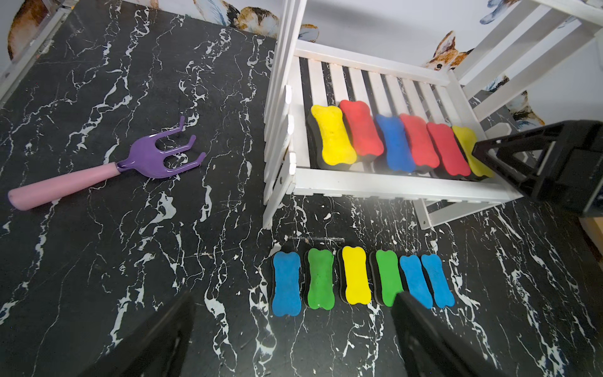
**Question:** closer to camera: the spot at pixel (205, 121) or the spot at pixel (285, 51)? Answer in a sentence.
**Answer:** From the camera's viewpoint, the closer of the spot at pixel (205, 121) and the spot at pixel (285, 51) is the spot at pixel (285, 51).

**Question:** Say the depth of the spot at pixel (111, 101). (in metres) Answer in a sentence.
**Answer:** The spot at pixel (111, 101) lies at roughly 0.336 meters from the camera.

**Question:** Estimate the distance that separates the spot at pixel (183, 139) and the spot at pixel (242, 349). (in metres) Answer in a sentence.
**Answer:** The Euclidean distance from the spot at pixel (183, 139) to the spot at pixel (242, 349) measures 0.291 meters.

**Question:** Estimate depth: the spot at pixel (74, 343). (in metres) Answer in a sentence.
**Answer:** The distance from the camera to the spot at pixel (74, 343) comes out to 0.216 meters.

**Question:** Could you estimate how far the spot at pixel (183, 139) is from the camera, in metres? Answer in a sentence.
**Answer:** By my estimate, the spot at pixel (183, 139) is 0.340 meters from the camera.

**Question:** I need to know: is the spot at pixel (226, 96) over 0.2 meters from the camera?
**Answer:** yep

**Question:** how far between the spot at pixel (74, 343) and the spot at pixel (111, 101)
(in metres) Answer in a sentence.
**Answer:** The spot at pixel (74, 343) and the spot at pixel (111, 101) sit about 0.310 meters from each other.

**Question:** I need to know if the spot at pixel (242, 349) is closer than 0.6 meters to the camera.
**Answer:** yep

